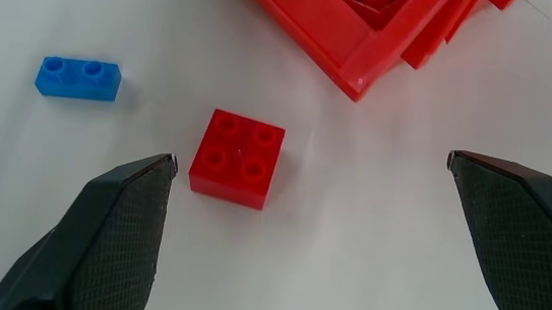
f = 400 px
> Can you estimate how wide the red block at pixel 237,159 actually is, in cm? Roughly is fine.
about 3 centimeters
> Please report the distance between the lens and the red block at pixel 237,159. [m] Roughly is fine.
about 0.17 meters
